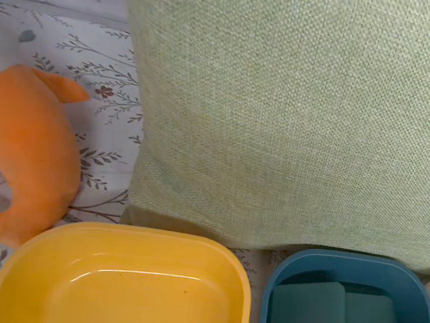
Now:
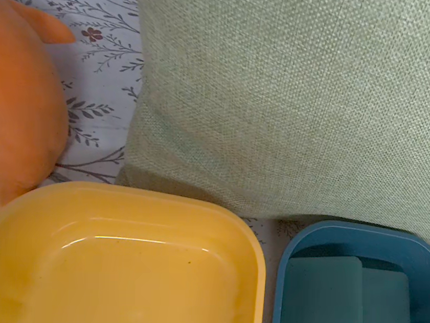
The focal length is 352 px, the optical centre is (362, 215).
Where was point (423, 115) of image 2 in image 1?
[382, 153]
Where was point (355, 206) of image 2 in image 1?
[334, 235]
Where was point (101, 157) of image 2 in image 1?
[108, 198]
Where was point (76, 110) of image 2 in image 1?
[88, 159]
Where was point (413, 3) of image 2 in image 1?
[357, 62]
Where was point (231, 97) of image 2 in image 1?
[213, 145]
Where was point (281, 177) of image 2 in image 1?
[262, 212]
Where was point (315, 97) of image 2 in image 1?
[284, 142]
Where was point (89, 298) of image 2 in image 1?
out of view
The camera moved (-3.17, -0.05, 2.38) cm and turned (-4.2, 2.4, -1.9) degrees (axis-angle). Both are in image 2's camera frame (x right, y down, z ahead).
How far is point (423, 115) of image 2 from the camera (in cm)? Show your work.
In image 1: (382, 153)
Lens distortion: small, but non-square pixels can throw off triangulation
Depth ≈ 21.1 cm
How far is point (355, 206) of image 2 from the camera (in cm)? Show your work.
In image 1: (334, 235)
Lens distortion: small
With the camera's turn undone = (334, 235) rotated by (4.2, -2.4, 1.9) degrees = (319, 208)
Parallax in x = 319 - 355 = -36 px
Pixels from centre = 319 - 362 = -43 px
Depth = (focal length × move right - pixels from centre × move ahead) / parallax = (352 × (-3.17) - (-43) × 2.38) / (-36) = (-1115.84 - (-102.34)) / (-36) = -1013.5 / (-36) = 28.2 cm
